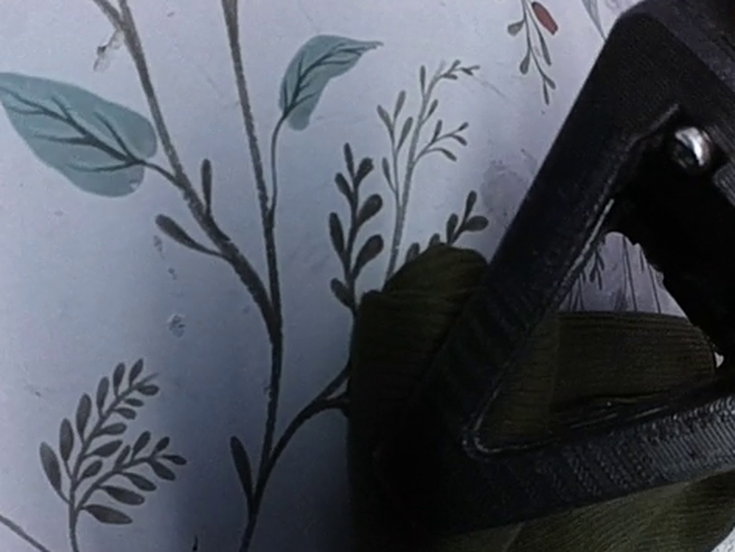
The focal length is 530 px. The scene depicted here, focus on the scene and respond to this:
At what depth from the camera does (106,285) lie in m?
0.073

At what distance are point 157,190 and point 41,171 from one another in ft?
0.062

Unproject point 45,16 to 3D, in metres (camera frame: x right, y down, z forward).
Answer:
(-0.053, -0.042, 0.068)

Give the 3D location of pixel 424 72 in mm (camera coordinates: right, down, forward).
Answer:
(12, -44, 108)

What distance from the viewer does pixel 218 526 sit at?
0.078m

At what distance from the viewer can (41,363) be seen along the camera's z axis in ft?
0.218

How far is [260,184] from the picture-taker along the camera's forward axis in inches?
3.43

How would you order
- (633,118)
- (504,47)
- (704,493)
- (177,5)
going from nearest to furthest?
1. (633,118)
2. (177,5)
3. (504,47)
4. (704,493)

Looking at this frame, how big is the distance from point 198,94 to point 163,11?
0.017 m

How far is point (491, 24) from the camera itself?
12.1cm

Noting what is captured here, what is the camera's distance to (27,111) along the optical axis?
2.64 inches

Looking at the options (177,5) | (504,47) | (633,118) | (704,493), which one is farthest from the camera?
(704,493)

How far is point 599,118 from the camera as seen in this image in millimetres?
60

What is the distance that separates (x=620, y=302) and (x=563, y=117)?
0.055m

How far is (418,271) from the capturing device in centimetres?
9.5

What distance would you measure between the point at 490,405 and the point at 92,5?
89mm

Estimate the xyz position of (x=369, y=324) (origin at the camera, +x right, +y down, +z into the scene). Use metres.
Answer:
(0.000, 0.008, 0.093)

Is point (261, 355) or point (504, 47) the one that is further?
point (504, 47)

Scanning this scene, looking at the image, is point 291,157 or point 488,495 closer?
point 488,495

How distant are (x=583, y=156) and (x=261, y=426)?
6.4cm

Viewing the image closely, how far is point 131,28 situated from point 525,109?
3.65 inches

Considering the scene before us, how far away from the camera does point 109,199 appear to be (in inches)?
2.91
